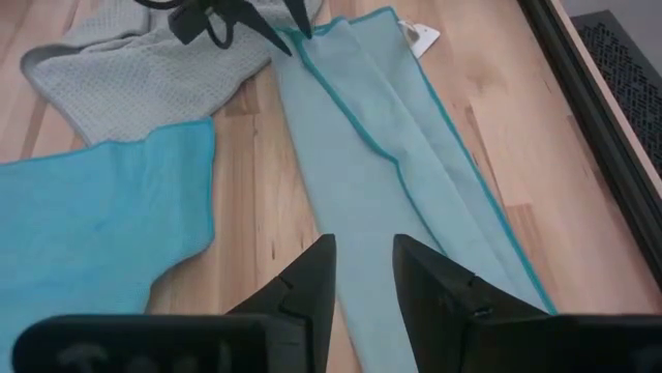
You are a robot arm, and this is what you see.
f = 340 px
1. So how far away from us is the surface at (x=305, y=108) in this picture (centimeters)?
It's about 36.3 centimeters away.
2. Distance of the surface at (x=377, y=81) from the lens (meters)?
Approximately 0.367 meters.
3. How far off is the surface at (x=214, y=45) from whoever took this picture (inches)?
Approximately 15.9 inches.
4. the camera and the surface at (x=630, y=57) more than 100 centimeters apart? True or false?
false
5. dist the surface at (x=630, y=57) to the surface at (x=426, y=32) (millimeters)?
584 millimeters or so.
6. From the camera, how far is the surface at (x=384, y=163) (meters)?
It's about 0.328 meters away.
